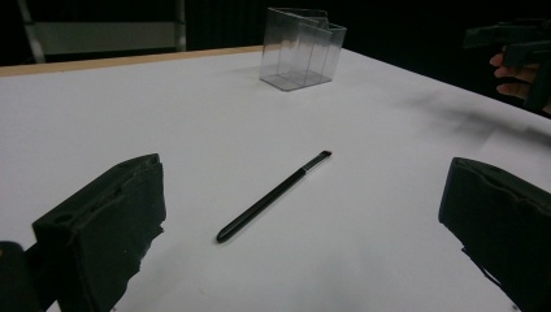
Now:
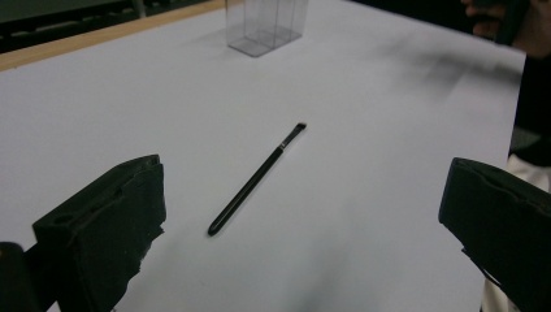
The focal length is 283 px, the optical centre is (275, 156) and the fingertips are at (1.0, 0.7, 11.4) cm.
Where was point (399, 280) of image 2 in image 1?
out of view
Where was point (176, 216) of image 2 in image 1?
[184, 219]
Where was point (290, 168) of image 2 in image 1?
[311, 189]
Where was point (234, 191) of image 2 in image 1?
[250, 203]
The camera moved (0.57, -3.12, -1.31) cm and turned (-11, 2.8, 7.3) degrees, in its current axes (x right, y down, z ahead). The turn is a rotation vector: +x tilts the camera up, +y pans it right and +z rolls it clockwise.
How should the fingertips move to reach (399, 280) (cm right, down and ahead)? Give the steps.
Match in image 1: out of view, so can't triangulate
Depth ≈ 18.7 cm
Right of the camera ≈ 8.3 cm
Down from the camera ≈ 8.3 cm
Offset = (right, down, depth) - fingertips = (8.3, 8.3, 18.7) - (1.0, 0.7, 11.4) = (7.3, 7.6, 7.3) cm
Between the fingers? no
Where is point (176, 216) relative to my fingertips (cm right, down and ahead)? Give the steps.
Match in image 1: (184, 219)
Lens distortion: small
With the camera's turn undone = (184, 219) rotated by (11, -2.8, -7.3) degrees = (177, 176)
Disparity in y = 176 - 216 = -40 px
Pixels from centre = 176 - 156 = 20 px
Depth = (focal length × move down - pixels from centre × move ahead) / disparity = (283 × (-3.12) - 20 × (-1.31)) / (-40) = (-882.96 - (-26.2)) / (-40) = -856.76 / (-40) = 21.4 cm
Right of the camera = (x - centre x) × depth / focal length = (176 - 275) × 21.4 / 283 = -7.5 cm
Down from the camera = (y - centre y) × depth / focal length = (216 - 156) × 21.4 / 283 = 4.5 cm
Offset = (right, down, depth) - fingertips = (-7.5, 4.5, 21.4) - (1.0, 0.7, 11.4) = (-8.5, 3.8, 10.0) cm
Between the fingers? no
